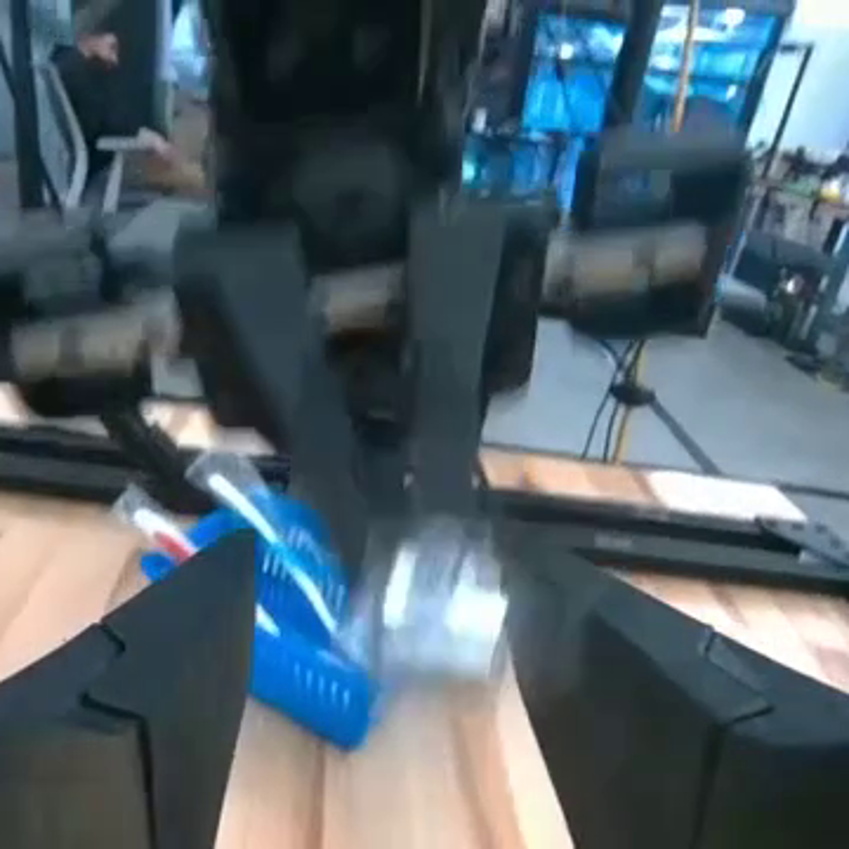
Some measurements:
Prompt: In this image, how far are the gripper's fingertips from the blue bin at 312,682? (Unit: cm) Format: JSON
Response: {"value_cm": 28.4}

